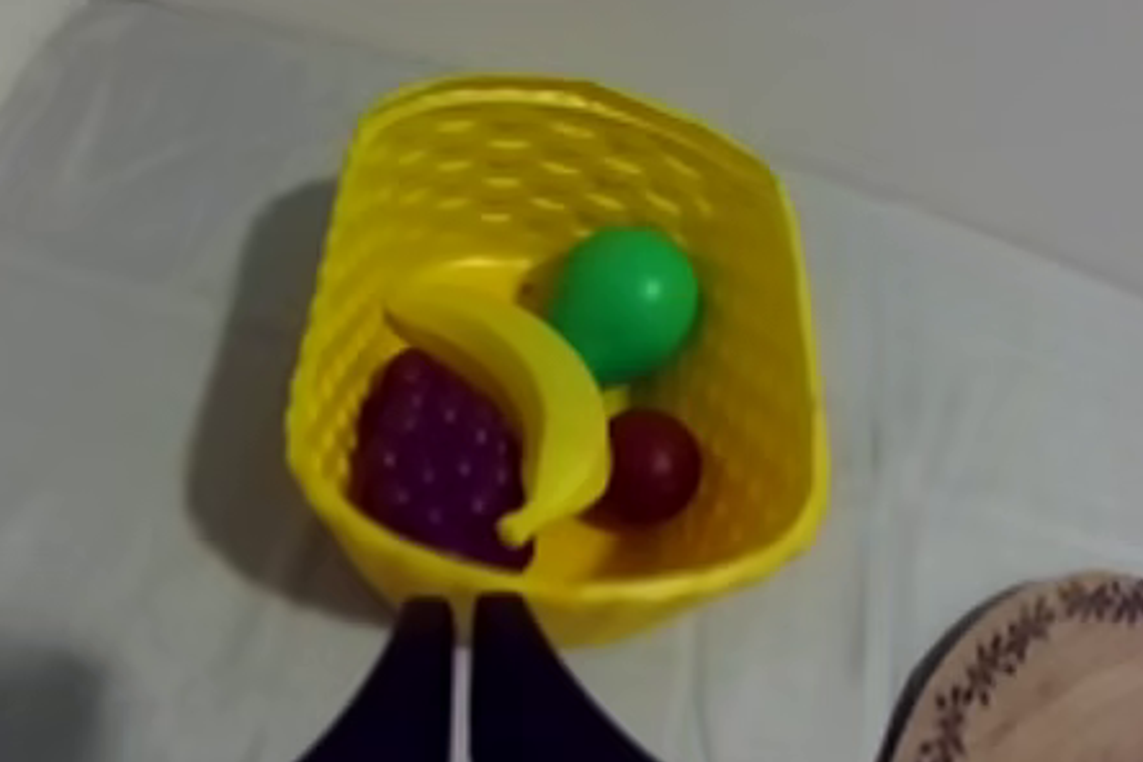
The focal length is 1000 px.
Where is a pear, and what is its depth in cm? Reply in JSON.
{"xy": [624, 302], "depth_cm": 45.4}
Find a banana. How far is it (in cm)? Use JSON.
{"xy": [531, 410], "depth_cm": 42.4}
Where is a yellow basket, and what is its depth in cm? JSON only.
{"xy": [765, 269], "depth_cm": 42.9}
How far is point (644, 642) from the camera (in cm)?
42.6
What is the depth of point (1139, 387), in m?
0.554
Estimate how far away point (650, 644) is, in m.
0.426
